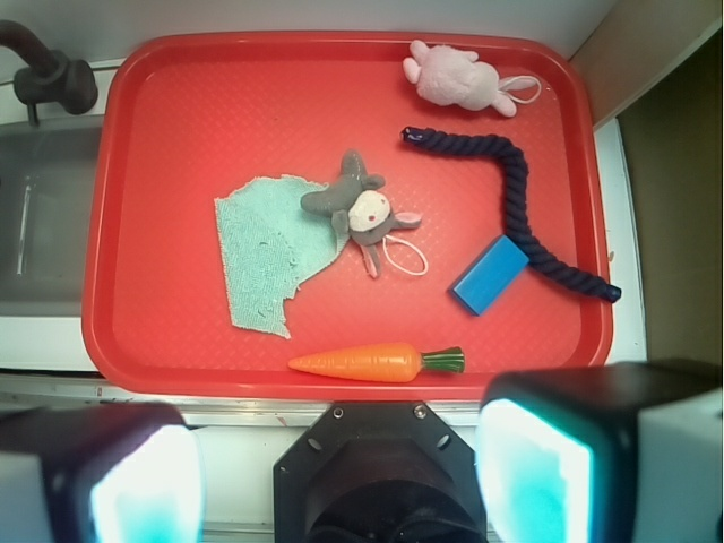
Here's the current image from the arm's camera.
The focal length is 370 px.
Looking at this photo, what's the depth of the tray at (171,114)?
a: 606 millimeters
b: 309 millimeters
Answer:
b
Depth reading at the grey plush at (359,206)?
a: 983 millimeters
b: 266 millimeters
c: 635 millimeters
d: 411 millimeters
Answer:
b
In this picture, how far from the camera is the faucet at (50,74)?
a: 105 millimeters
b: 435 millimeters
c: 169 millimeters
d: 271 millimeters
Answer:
d
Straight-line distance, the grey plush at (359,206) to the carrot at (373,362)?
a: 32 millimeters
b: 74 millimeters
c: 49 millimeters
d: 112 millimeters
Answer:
d
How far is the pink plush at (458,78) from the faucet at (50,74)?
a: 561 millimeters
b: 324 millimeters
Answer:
b
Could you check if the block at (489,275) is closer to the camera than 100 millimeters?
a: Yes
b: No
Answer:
b
